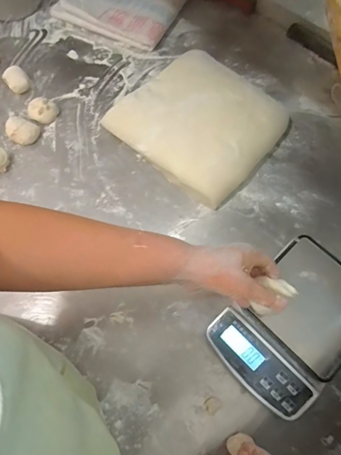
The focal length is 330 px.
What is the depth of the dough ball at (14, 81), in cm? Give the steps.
Opposite edges: (7, 68), (26, 91)
Actual span ≈ 5.9 cm
Span in the image = √((26 − 7)² + (91 − 68)²) = 30 px
Distance from the camera = focal length × actual span ÷ span in the image = 330 × 5.9 ÷ 30 = 64.9 cm
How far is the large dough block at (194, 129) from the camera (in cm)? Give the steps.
Opposite edges: (128, 93), (240, 185)
Actual span ≈ 25.7 cm
Span in the image = √((240 − 128)² + (185 − 93)²) = 145 px
Distance from the camera = focal length × actual span ÷ span in the image = 330 × 25.7 ÷ 145 = 58.5 cm
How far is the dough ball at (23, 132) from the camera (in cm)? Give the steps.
Opposite edges: (5, 130), (40, 130)
Actual span ≈ 6.5 cm
Span in the image = 40 − 5 = 35 px
Distance from the camera = focal length × actual span ÷ span in the image = 330 × 6.5 ÷ 35 = 61.3 cm
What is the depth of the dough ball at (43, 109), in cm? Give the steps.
Opposite edges: (27, 110), (59, 110)
Actual span ≈ 6.0 cm
Span in the image = 59 − 27 = 32 px
Distance from the camera = focal length × actual span ÷ span in the image = 330 × 6.0 ÷ 32 = 61.9 cm
